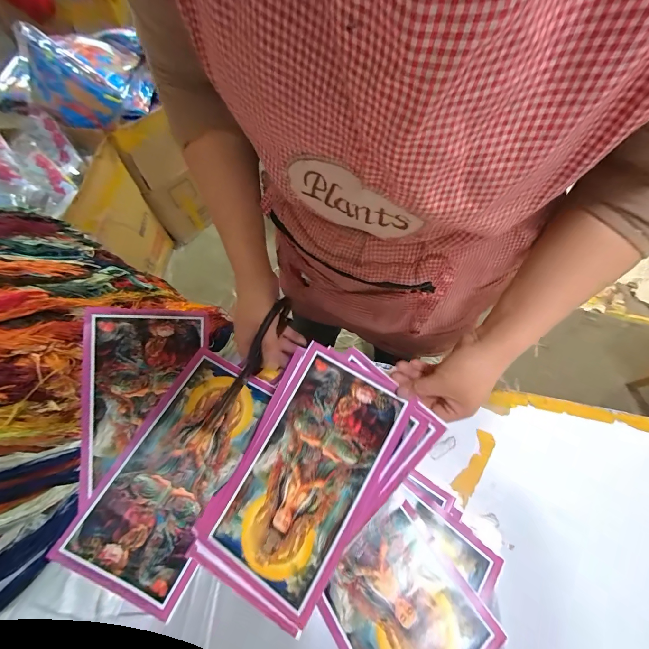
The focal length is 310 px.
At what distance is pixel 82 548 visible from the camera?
0.345 m

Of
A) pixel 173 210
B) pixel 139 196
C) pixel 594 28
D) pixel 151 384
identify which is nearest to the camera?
pixel 594 28

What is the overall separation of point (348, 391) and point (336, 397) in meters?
0.017

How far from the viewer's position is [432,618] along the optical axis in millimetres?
330

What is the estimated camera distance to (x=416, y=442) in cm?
34.6

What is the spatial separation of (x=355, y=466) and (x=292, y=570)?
13.0cm

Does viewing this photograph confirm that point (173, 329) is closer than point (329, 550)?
No

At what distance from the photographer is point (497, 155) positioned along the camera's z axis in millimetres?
166

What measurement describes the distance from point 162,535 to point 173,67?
488 mm

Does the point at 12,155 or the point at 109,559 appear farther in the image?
the point at 12,155

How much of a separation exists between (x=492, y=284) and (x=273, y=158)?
29.9 centimetres

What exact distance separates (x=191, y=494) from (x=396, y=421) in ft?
0.863

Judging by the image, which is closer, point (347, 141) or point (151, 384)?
point (347, 141)

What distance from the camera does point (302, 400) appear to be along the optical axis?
15.31 inches

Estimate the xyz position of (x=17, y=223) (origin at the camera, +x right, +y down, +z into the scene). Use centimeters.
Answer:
(-38.6, -12.7, 39.4)

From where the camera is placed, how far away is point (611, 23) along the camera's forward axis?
0.119 m

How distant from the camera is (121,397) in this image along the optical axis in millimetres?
386

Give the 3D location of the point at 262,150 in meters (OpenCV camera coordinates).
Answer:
(-0.048, -0.134, 0.240)

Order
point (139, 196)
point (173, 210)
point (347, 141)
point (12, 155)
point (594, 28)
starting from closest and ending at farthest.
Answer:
1. point (594, 28)
2. point (347, 141)
3. point (12, 155)
4. point (139, 196)
5. point (173, 210)

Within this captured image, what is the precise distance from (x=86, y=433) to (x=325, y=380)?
283 mm

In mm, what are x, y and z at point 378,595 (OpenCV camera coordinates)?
(60, 295, 341)

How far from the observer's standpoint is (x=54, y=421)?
1.138ft

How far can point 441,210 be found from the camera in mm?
195
